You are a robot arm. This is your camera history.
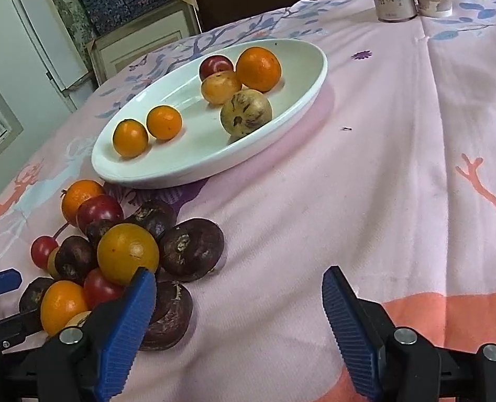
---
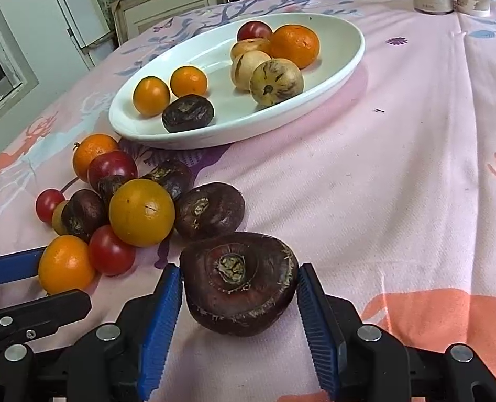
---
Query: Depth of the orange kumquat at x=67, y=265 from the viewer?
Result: 0.166 m or so.
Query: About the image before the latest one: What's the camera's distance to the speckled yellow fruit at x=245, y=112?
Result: It's 0.240 m away.
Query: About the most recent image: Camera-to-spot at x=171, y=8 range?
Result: 1.230 m from the camera.
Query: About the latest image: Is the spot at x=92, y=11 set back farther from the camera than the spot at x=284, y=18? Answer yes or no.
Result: yes
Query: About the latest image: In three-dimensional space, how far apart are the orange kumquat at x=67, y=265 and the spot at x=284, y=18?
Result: About 0.353 m.
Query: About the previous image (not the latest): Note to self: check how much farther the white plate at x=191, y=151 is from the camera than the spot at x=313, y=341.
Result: Depth difference is 0.157 m.
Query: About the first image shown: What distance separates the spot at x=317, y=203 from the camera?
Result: Roughly 0.198 m.
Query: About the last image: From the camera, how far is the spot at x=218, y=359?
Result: 0.130 m from the camera.
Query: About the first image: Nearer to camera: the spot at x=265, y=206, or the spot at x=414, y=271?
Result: It's the spot at x=414, y=271.
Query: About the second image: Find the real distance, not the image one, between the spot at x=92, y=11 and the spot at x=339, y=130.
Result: Roughly 1.638 m.
